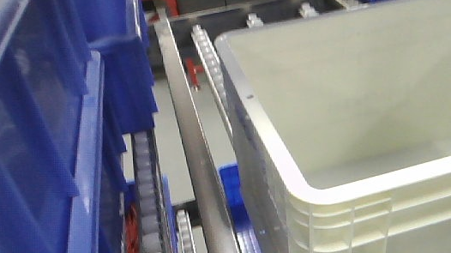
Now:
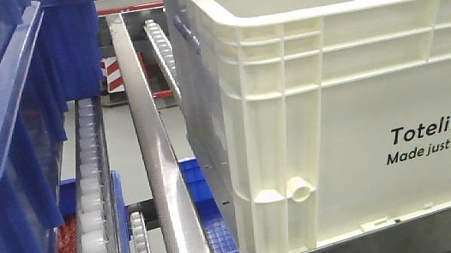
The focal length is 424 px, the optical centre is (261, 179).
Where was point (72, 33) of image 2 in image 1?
[128, 74]
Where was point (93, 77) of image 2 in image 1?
[148, 111]
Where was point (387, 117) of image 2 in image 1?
[450, 241]
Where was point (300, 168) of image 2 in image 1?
out of view
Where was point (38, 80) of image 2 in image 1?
[103, 145]
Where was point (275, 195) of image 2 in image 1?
out of view
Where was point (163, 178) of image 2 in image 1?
[221, 247]
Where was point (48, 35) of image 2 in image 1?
[106, 79]
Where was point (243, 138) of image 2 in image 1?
out of view
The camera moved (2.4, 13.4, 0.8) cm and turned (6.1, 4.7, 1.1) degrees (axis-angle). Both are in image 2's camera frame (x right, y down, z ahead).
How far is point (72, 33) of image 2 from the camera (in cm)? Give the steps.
Match in image 1: (128, 74)
Lens distortion: small
With the camera's turn undone = (128, 74) rotated by (-6.1, -4.7, -1.1) degrees = (90, 121)
Disparity in y = 121 - 33 = 88 px
Pixels from centre = 121 - 179 = -58 px
Depth = (focal length * move down - pixels from centre * move ahead) / disparity = (424 * 13.4 - (-58) * 0.8) / 88 = (5681.6 - (-46.4)) / 88 = 5728 / 88 = 65.1 cm
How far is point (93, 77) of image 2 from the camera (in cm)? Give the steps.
Match in image 1: (148, 111)
Lens distortion: small
With the camera's turn undone = (148, 111) rotated by (-6.1, -4.7, -1.1) degrees = (110, 158)
Disparity in y = 158 - 77 = 81 px
Pixels from centre = 158 - 179 = -21 px
Depth = (focal length * move down - pixels from centre * move ahead) / disparity = (424 * 13.4 - (-21) * 0.8) / 81 = (5681.6 - (-16.8)) / 81 = 5698.4 / 81 = 70.4 cm
